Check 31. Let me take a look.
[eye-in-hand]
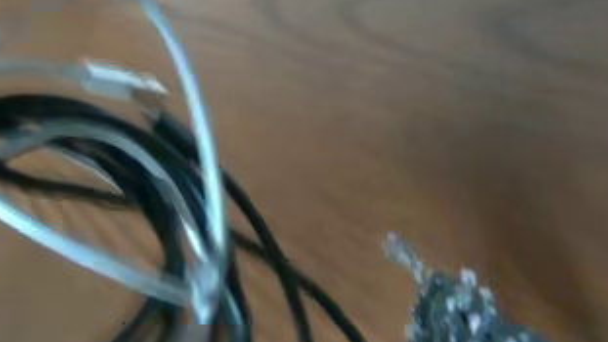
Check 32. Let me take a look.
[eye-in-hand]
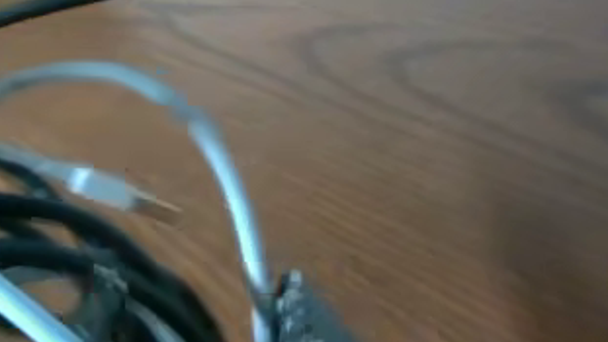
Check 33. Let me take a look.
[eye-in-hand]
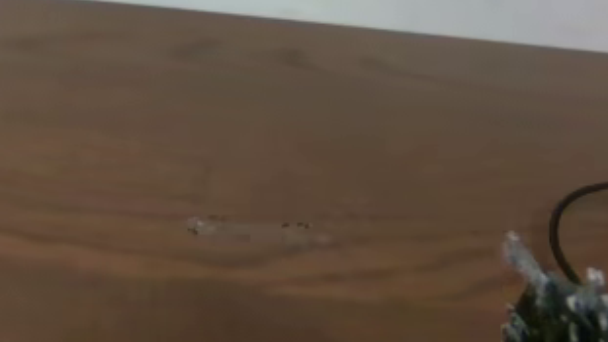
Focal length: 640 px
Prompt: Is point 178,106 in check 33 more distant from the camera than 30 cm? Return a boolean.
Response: True

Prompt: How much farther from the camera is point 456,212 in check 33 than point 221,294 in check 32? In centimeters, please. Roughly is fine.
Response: 7

